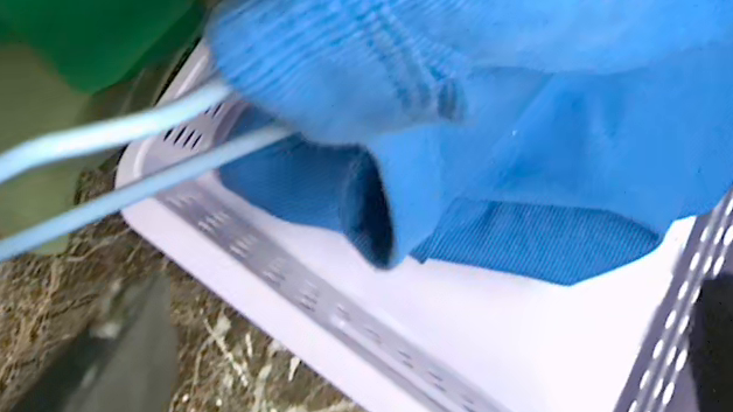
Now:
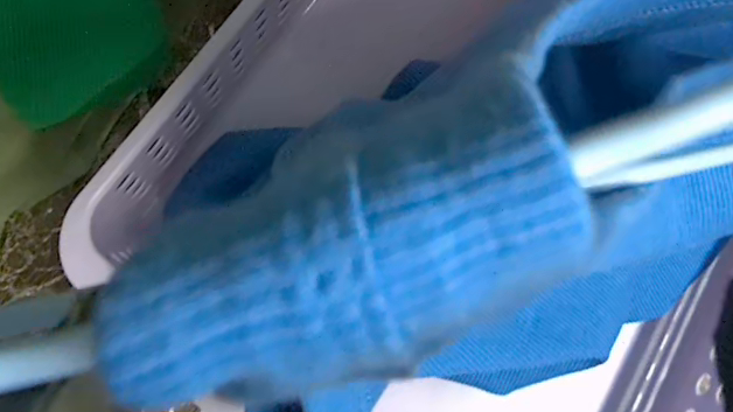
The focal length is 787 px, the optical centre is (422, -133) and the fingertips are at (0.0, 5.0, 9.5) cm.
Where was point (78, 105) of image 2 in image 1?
[126, 67]
